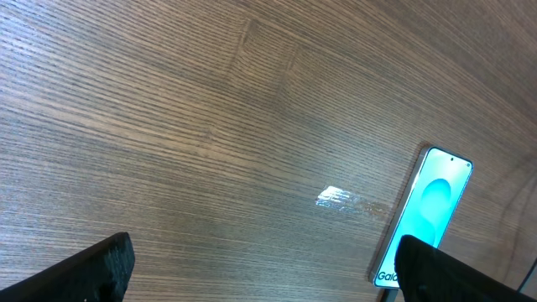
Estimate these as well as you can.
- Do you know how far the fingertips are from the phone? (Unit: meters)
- I'd put it at 0.232 m.
